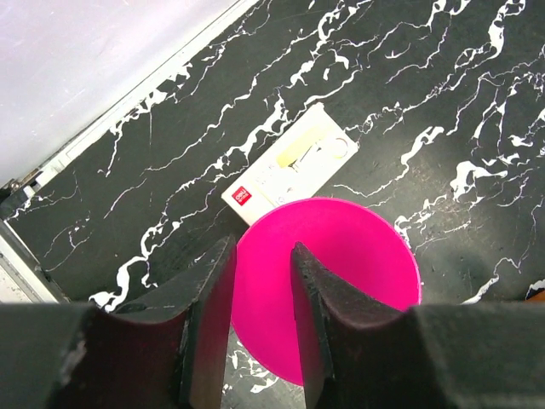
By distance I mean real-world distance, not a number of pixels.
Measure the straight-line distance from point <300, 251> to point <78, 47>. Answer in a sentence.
The direct distance between point <300, 251> and point <78, 47> works out to 9.8 inches.
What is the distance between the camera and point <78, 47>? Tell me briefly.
The photo places point <78, 47> at a depth of 10.2 inches.
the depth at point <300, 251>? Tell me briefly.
Point <300, 251> has a depth from the camera of 5.1 inches.
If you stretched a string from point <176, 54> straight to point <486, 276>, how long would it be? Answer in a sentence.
A straight line from point <176, 54> to point <486, 276> would be 14.1 inches long.
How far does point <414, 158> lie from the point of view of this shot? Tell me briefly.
The camera sees point <414, 158> at a depth of 12.3 inches.
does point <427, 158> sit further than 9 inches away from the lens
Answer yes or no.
yes
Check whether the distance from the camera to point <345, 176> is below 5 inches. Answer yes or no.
no
